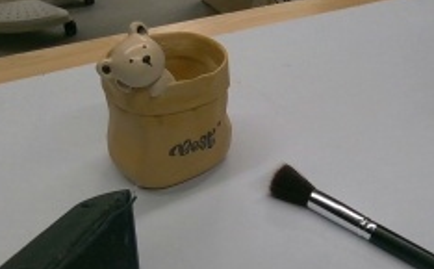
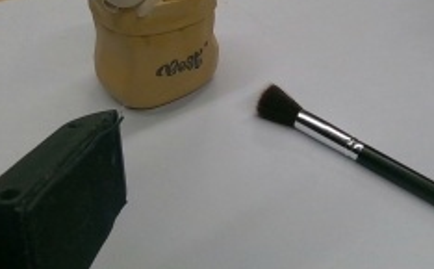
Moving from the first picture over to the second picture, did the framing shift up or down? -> Down
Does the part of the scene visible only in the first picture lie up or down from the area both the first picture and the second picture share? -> Up
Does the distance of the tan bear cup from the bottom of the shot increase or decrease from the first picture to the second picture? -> Increase
